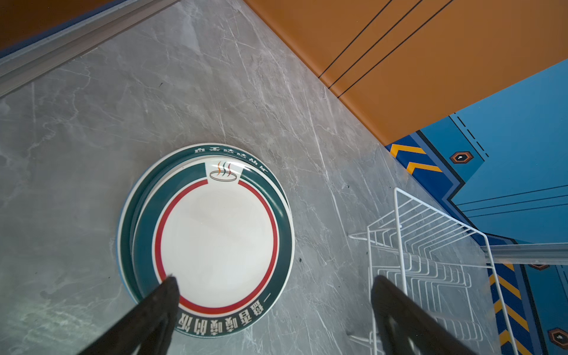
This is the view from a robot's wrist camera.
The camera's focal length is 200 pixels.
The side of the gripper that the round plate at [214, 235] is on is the left.
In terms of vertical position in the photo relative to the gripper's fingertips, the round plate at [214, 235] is further up.
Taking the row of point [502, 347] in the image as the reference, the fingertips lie above it.
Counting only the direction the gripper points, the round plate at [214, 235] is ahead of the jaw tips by 12.5 centimeters.
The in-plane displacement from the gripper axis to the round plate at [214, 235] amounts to 7.4 centimeters to the left and 8.4 centimeters down.
